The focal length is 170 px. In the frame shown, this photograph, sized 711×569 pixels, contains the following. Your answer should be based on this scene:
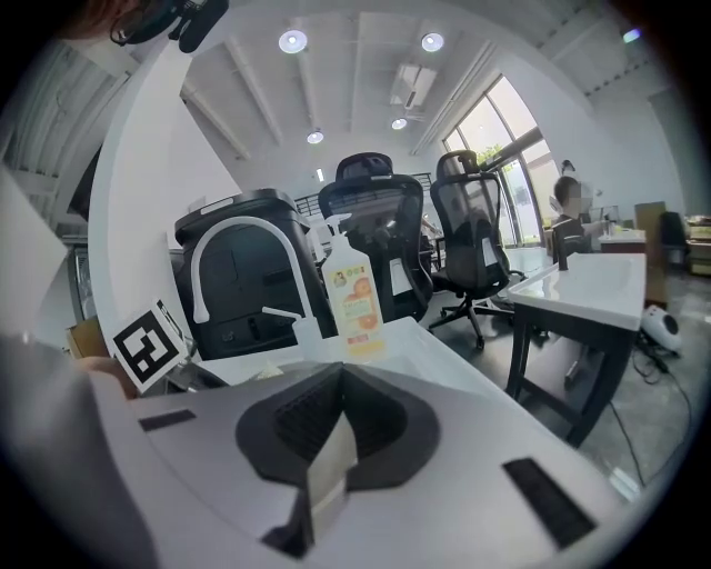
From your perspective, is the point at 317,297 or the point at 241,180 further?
the point at 241,180

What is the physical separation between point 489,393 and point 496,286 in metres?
1.055

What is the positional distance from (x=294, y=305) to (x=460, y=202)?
0.990 meters

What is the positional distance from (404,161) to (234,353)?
6848mm

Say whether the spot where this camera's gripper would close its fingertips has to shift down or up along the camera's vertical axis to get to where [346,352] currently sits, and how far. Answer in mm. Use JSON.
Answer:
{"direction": "down", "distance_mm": 93}

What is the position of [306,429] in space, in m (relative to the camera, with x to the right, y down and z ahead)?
(-0.022, 0.075, 0.068)

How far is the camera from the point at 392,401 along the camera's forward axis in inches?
2.49

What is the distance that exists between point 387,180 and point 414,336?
620 millimetres

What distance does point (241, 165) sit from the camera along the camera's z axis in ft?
13.466

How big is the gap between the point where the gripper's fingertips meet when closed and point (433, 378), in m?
0.203

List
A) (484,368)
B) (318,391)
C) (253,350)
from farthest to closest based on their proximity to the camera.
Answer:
(484,368) > (253,350) > (318,391)

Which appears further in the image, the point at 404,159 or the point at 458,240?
the point at 404,159

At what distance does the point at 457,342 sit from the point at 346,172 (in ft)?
3.878

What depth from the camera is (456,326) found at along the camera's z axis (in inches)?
44.44

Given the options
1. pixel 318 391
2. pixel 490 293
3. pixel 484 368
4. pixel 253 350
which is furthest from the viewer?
pixel 490 293

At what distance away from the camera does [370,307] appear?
12.77 inches

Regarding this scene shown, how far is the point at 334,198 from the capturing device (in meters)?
0.636

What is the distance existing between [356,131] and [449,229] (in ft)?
19.620

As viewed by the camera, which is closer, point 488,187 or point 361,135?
point 488,187

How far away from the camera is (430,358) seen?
265mm

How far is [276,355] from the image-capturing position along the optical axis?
0.412 m

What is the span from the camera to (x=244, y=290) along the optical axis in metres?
0.541

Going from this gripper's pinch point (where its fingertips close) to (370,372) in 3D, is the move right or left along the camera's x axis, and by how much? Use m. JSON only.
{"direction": "right", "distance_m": 0.019}

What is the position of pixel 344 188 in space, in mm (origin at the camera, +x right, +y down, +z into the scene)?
(-17, -383, 625)

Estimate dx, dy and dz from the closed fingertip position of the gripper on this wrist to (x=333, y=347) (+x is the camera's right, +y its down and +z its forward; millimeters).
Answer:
(-30, 103, 284)

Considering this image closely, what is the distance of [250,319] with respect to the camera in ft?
1.801

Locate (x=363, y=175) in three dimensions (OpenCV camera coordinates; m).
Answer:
(0.061, -0.453, 0.630)
